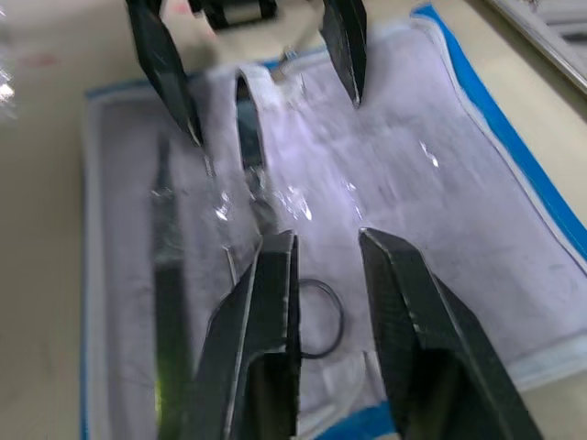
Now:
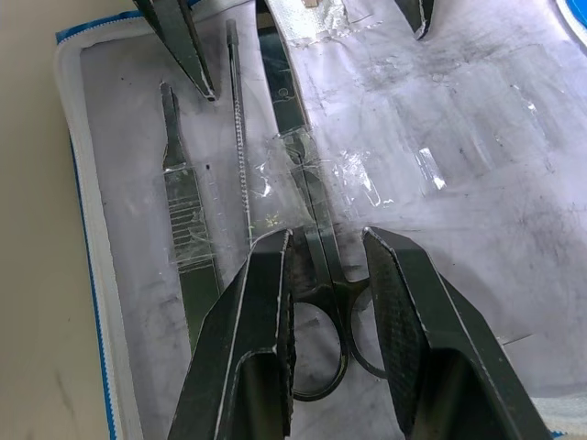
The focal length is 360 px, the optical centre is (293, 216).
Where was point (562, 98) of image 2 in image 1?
[460, 156]
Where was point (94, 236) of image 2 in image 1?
[92, 238]
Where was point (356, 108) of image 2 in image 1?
[304, 156]
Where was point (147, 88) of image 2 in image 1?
[147, 134]
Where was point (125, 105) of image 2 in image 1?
[129, 146]
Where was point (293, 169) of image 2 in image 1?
[250, 197]
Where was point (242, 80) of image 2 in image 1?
[219, 131]
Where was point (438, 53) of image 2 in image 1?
[369, 120]
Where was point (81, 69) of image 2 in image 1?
[100, 118]
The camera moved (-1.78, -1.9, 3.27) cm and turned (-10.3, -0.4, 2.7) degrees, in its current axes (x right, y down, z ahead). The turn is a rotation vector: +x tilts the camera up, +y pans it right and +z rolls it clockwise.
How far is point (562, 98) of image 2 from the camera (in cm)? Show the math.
Same point in image 1: (460, 156)
Lens distortion: too large to triangulate
Estimated depth ≈ 12.3 cm
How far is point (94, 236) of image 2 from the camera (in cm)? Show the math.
Same point in image 1: (92, 238)
Lens distortion: small
Without the rotation = (92, 238) rotated by (10.3, 0.4, -2.7) degrees = (94, 183)
Disparity in y = 183 − 236 = -53 px
Pixels from centre = 183 − 216 = -33 px
Depth = (focal length × move down − pixels from centre × move ahead) / disparity = (360 × (-1.9) − (-33) × 3.27) / (-53) = (-684 − (-107.91)) / (-53) = -576.09 / (-53) = 10.9 cm
